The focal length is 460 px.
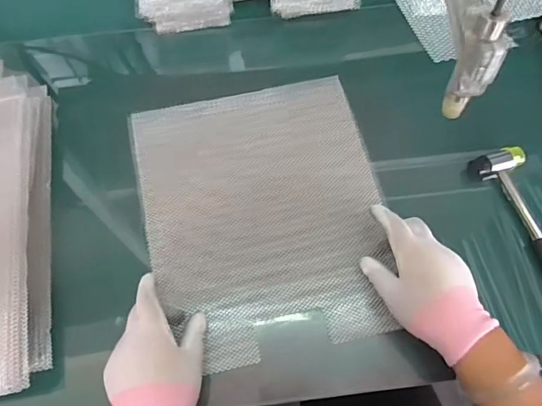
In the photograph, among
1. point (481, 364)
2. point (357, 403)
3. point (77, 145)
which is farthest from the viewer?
point (77, 145)

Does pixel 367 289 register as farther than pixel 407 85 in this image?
No

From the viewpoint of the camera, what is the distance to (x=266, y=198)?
568mm

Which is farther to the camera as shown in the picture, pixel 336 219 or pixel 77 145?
pixel 77 145

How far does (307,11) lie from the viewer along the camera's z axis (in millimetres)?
622

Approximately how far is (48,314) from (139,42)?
66.9cm

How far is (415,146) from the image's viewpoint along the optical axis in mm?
954

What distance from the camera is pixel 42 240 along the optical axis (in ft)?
1.65

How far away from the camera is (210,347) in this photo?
0.47 meters

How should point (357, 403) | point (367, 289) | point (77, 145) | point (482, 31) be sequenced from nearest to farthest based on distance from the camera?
point (482, 31)
point (367, 289)
point (357, 403)
point (77, 145)

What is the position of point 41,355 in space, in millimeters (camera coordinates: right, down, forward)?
(-237, 158, 466)

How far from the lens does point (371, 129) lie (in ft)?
3.21

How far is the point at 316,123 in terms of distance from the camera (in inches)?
22.96

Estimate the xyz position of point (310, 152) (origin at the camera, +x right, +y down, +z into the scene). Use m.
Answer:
(0.050, -0.063, 0.577)

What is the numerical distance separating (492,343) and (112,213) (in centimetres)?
72.1

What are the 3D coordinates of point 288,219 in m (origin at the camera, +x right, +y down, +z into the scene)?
(0.022, 0.020, 0.559)

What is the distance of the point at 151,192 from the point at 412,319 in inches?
12.48

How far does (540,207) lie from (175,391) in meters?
0.79

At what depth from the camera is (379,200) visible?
53.7 cm

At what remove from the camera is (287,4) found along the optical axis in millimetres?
595

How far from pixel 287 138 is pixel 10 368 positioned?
15.41 inches

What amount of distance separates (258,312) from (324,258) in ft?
0.33

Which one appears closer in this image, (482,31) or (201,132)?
(482,31)
